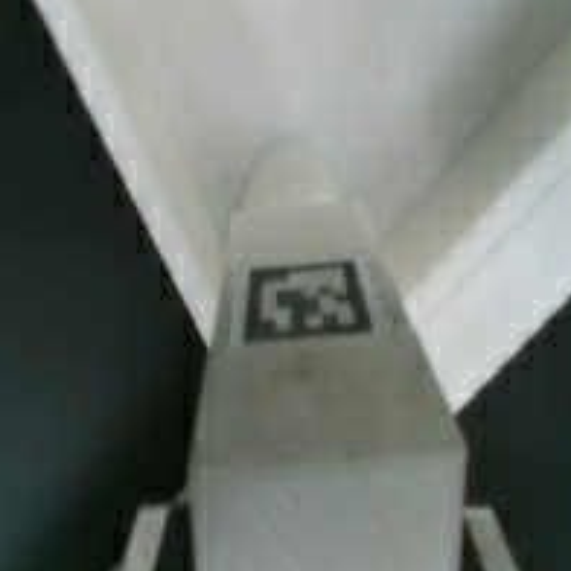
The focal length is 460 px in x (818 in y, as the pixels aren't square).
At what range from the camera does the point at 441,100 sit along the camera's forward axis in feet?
0.46

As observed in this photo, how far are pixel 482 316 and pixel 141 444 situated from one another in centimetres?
11.5

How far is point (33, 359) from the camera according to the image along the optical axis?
15.3cm

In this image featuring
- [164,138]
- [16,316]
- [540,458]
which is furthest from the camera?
[540,458]

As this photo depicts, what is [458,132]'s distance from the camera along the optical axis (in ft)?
0.47

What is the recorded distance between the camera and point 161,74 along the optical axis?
0.435 feet

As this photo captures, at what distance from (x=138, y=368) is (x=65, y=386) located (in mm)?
25

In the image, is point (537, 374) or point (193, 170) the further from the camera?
point (537, 374)

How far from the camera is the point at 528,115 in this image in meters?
0.13

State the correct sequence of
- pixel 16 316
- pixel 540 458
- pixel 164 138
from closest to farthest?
pixel 164 138, pixel 16 316, pixel 540 458

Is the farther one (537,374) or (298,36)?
(537,374)

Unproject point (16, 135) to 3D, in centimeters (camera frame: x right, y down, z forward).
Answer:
(-7.9, -2.5, 13.5)

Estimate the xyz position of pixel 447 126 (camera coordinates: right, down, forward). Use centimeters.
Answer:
(5.0, -2.7, 14.2)

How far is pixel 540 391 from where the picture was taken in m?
0.17

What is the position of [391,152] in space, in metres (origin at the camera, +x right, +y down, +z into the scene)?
(0.033, -0.023, 0.143)

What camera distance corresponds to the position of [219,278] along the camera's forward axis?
5.21 inches

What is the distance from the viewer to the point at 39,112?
0.441 ft

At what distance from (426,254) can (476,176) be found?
0.02m

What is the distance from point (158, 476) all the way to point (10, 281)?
2.41 inches

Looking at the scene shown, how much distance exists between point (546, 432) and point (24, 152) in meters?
0.19

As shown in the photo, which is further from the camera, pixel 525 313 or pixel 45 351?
pixel 45 351

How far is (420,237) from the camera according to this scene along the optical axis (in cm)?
13.5

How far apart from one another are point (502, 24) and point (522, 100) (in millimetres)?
14
